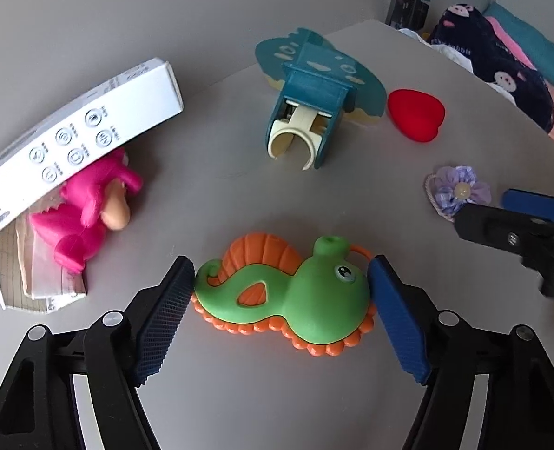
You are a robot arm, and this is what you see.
distance from camera to the grey table at <256, 433>	4.1 in
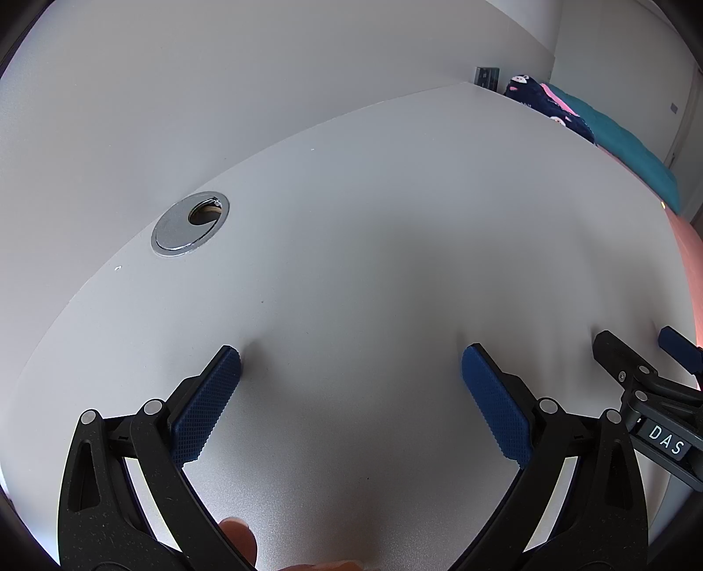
distance from camera to the pale grey desk at <396, 219>	6.5 in
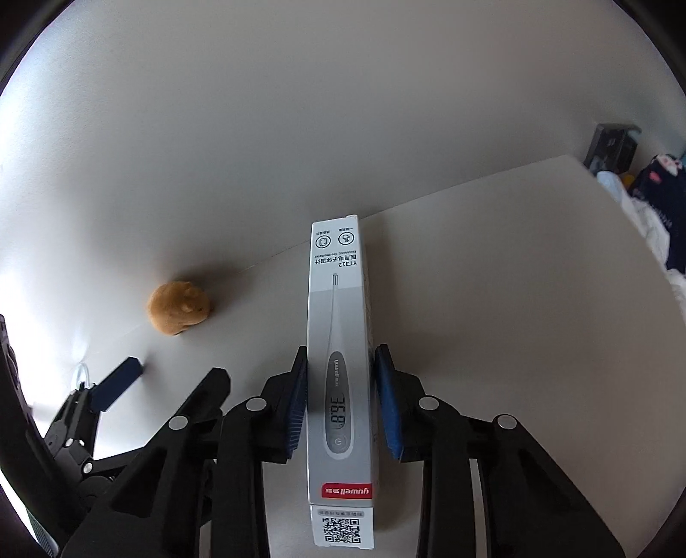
distance from camera to the long white thermometer box at <341, 377>	4.3 in
